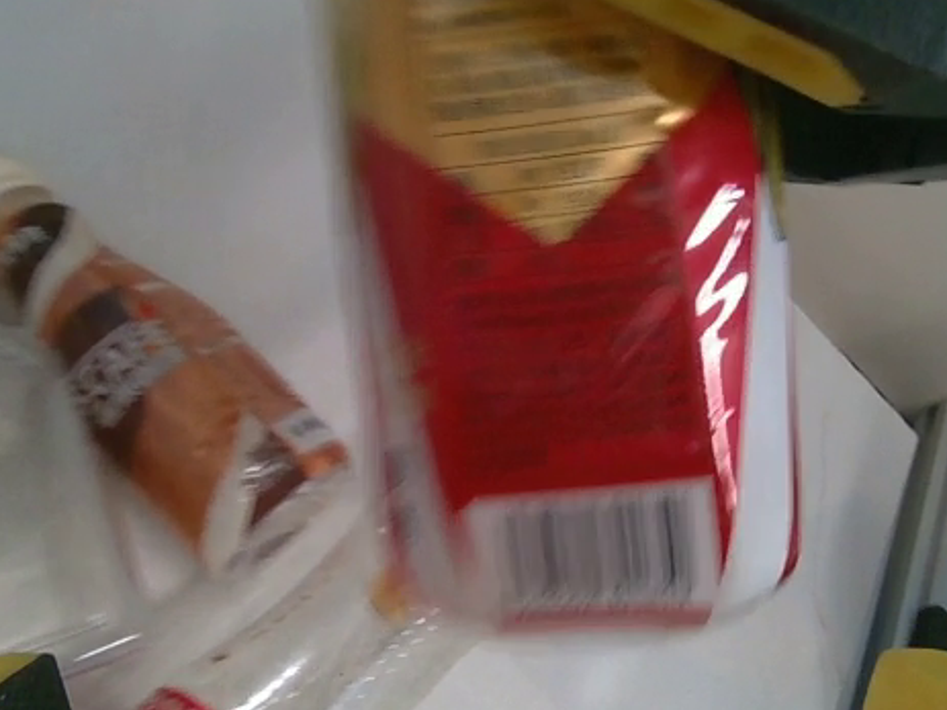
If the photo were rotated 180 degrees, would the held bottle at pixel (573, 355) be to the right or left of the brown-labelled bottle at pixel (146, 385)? left
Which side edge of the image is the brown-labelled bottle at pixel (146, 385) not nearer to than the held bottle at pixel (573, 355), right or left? right
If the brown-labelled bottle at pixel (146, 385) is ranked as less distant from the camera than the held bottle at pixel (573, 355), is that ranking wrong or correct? wrong
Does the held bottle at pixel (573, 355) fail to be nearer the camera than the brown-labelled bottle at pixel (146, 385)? no
